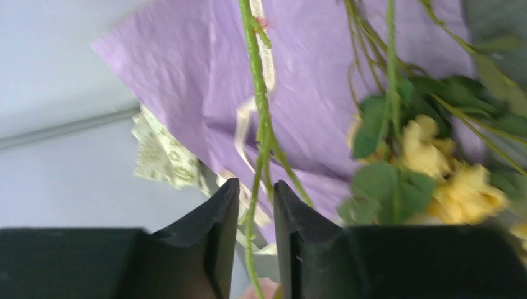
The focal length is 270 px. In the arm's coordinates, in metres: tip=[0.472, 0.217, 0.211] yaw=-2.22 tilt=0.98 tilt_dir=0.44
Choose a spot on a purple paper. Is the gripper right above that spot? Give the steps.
Purple paper: at (174, 50)
Where the gripper would land: (393, 125)
Gap right in the image ≈ -0.381 m
Gap up in the image ≈ 0.027 m
Image right, in the arm's axes = (cos(yaw), sin(yaw)) = (cos(-2.22), sin(-2.22)) = (-0.605, -0.797)
Image up, in the arm's axes = (-sin(yaw), cos(yaw)) = (0.797, -0.605)
Move = gap right * image right + gap up * image up = -0.381 * (-0.605, -0.797) + 0.027 * (0.797, -0.605) = (0.252, 0.287) m
Goal = tip + move = (0.472, 0.217) + (0.252, 0.287) = (0.724, 0.504) m
Distance to move = sqrt(0.252^2 + 0.287^2) = 0.382 m
Lined up (within 0.02 m)? 0.382 >= 0.02, so no
